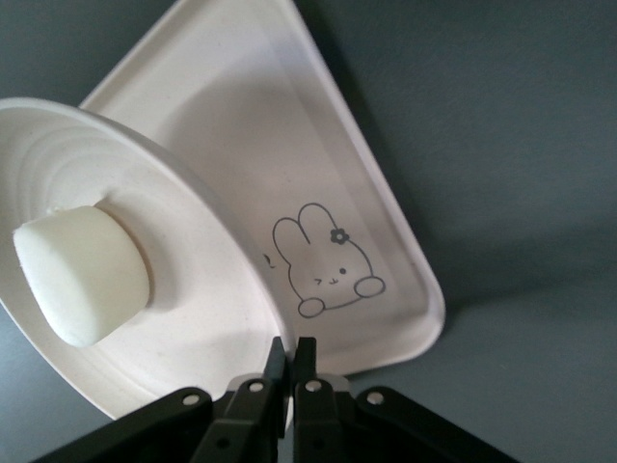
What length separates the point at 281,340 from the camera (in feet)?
0.51

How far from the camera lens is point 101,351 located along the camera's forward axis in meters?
0.22

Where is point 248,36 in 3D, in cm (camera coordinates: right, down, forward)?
(-3.2, -9.9, 18.7)

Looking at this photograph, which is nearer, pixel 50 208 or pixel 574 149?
pixel 574 149

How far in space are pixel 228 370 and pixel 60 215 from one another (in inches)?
4.13

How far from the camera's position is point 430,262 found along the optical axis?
0.627 feet

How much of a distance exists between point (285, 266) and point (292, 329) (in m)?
0.07

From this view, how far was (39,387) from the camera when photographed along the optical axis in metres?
0.38

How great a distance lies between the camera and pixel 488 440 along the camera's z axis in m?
0.21

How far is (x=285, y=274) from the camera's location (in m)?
0.22

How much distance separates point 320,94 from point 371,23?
0.125ft

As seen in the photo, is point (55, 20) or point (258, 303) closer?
point (258, 303)

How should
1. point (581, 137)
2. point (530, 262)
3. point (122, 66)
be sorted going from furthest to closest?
point (122, 66) → point (530, 262) → point (581, 137)

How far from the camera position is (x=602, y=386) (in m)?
0.18

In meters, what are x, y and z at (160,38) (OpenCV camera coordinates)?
(-0.082, -0.107, 0.203)

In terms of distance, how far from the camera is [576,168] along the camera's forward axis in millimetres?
156

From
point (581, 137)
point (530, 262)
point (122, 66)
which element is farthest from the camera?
point (122, 66)

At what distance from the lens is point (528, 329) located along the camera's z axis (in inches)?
7.20

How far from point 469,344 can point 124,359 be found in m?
0.20

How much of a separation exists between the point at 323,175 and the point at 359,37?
0.218 ft

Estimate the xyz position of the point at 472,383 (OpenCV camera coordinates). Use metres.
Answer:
(0.089, 0.082, 0.203)

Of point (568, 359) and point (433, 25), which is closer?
point (433, 25)
